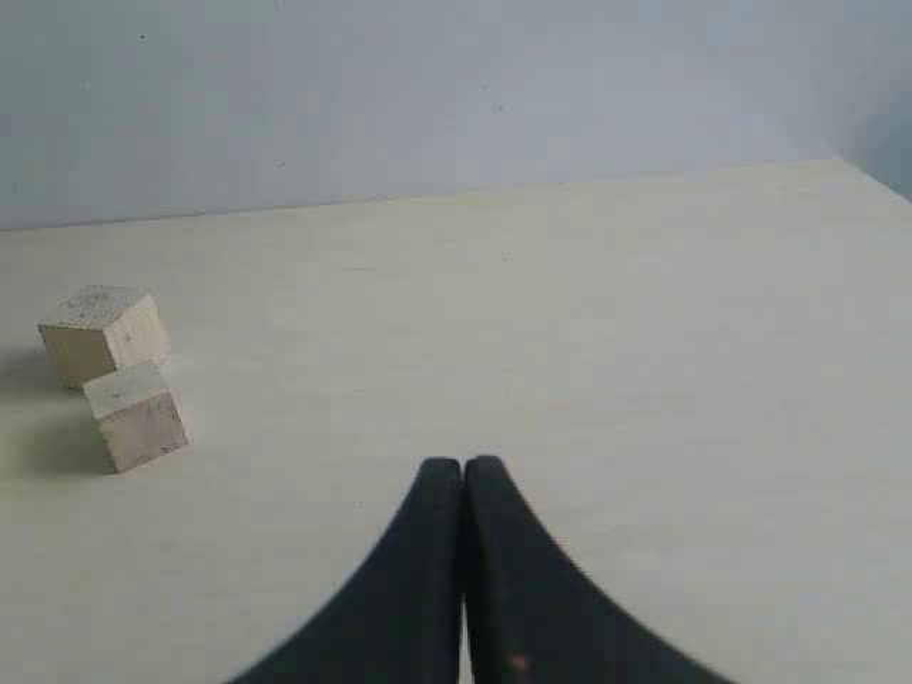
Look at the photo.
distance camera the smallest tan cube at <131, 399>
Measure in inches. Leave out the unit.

15.3

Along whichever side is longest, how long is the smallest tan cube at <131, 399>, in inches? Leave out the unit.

2.1

